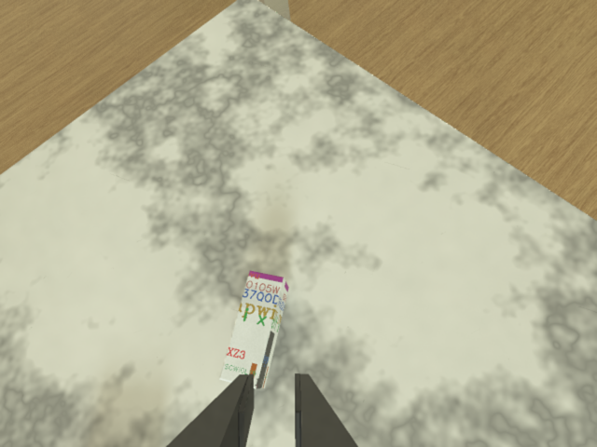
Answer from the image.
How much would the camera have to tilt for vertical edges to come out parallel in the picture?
67°.
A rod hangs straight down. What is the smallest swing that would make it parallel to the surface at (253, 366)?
90°.
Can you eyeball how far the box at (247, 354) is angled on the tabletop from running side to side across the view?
77°.
